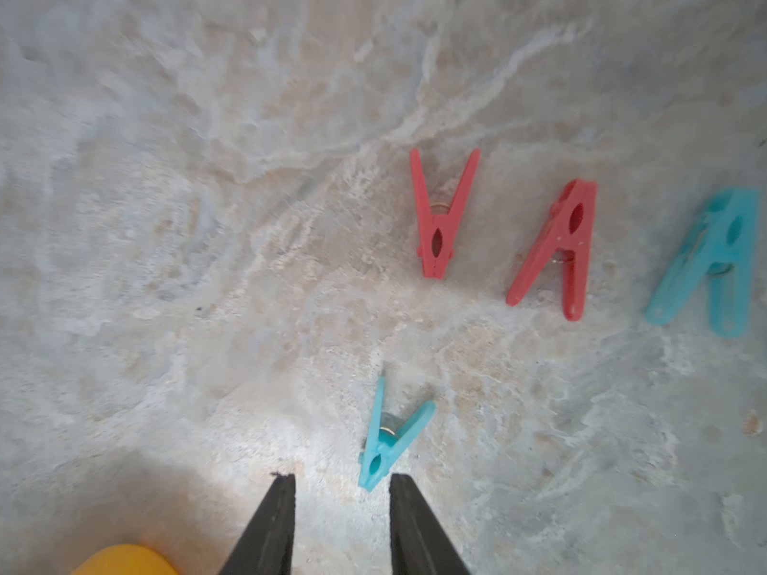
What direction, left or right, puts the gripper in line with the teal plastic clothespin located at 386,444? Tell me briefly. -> I'd say right.
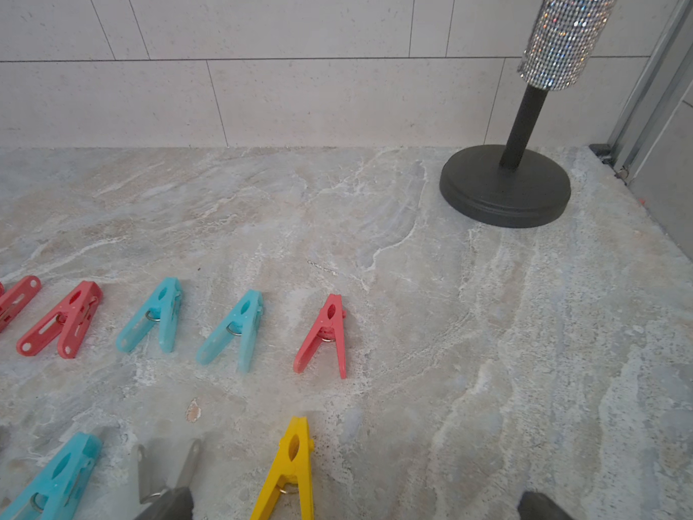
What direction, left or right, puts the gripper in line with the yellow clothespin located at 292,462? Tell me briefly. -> I'd say left.
